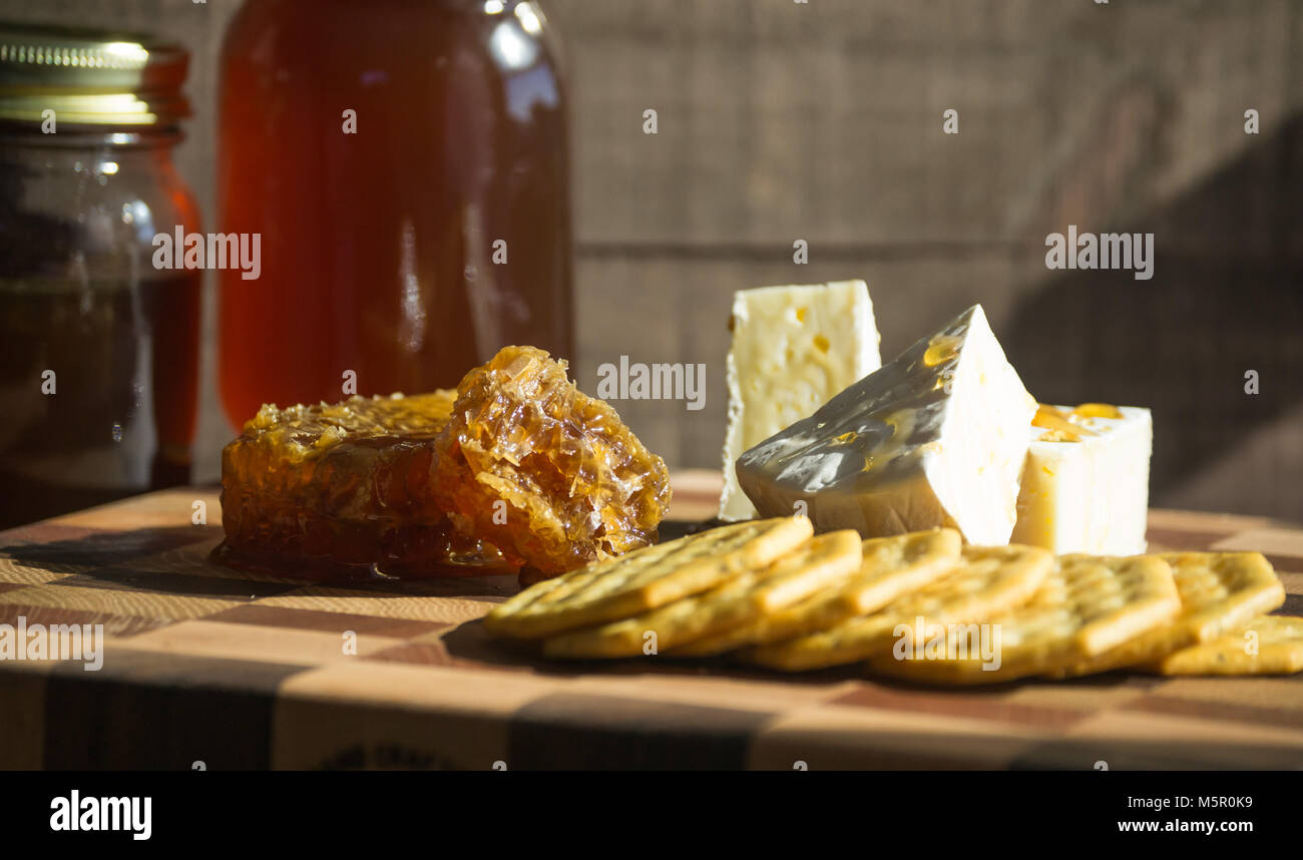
Before I go further, how long is the blue veined cheese seen at 908,443?
Options: 0.041 m | 0.059 m
0.059 m
Distance of the blue veined cheese seen at 908,443 relative to the honeycomb chunk seen at 343,493?
Options: 0.112 m | 0.068 m
0.112 m
